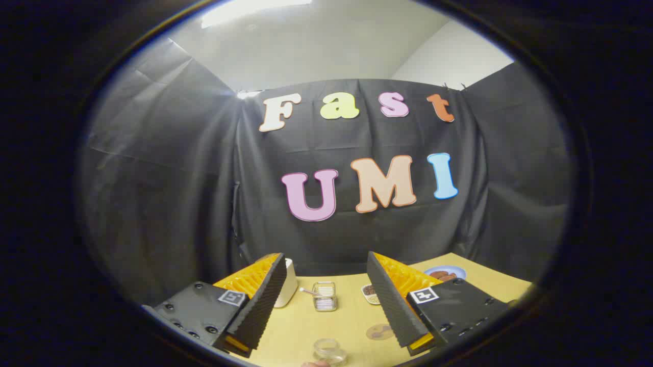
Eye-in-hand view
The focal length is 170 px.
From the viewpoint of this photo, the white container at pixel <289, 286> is 0.44 meters away.
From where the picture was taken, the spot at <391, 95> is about 0.85 meters away.
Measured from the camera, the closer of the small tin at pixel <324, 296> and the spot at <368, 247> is the small tin at pixel <324, 296>.
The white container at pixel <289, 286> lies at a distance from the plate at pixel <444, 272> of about 0.59 meters.
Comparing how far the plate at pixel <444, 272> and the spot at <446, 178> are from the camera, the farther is the spot at <446, 178>.
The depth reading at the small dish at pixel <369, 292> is 0.46 meters.
